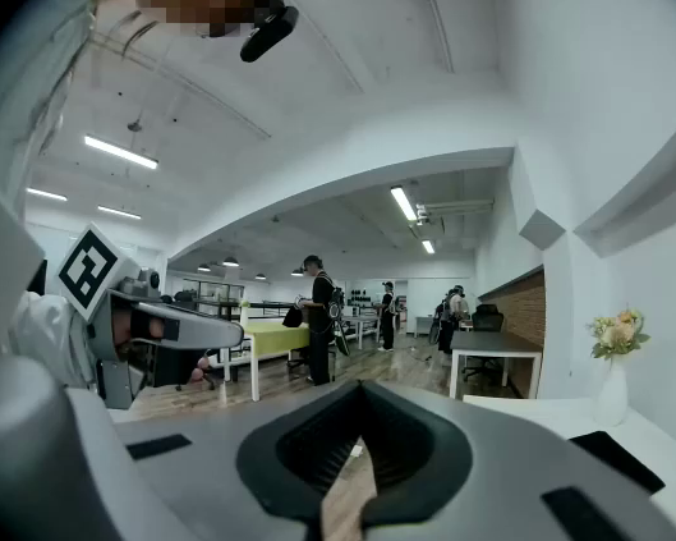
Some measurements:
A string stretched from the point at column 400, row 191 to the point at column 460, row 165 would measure 1.64 m.
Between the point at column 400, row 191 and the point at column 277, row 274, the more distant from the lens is the point at column 277, row 274.
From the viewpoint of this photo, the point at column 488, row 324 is 2.36 m away.
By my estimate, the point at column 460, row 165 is 1.18 m from the camera.
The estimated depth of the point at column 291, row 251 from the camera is 5.44 m.
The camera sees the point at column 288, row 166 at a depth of 2.08 m.
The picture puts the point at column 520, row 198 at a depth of 0.90 m.
